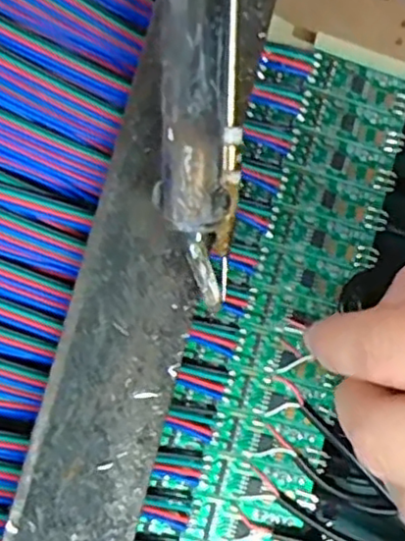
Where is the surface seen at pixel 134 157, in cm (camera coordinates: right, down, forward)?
(-1.7, -2.8, 16.8)

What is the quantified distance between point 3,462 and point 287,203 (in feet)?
0.342

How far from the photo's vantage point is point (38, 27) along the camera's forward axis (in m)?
0.177

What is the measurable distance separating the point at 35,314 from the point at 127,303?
0.026 meters

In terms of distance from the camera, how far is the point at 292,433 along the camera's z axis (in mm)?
184

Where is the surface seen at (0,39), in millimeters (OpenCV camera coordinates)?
(-51, -58, 173)

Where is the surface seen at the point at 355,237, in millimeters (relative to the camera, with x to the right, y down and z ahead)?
(45, -10, 192)

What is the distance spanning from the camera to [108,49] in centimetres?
18.3

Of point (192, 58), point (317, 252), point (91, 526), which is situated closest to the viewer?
point (192, 58)

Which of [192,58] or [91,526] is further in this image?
[91,526]

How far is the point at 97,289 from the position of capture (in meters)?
0.162

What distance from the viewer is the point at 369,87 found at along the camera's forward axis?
0.650ft

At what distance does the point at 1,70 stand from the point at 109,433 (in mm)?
95

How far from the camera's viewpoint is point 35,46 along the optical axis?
0.577 ft

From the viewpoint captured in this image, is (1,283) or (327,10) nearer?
(1,283)

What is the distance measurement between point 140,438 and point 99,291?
1.47 inches

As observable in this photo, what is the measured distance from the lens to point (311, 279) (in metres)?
0.189

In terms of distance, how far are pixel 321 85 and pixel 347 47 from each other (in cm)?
1.6

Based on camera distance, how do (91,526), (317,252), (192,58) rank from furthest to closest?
1. (317,252)
2. (91,526)
3. (192,58)

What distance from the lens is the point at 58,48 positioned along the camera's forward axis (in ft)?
0.585

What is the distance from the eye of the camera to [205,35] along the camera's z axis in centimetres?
13.2

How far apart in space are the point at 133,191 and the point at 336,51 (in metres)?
0.081
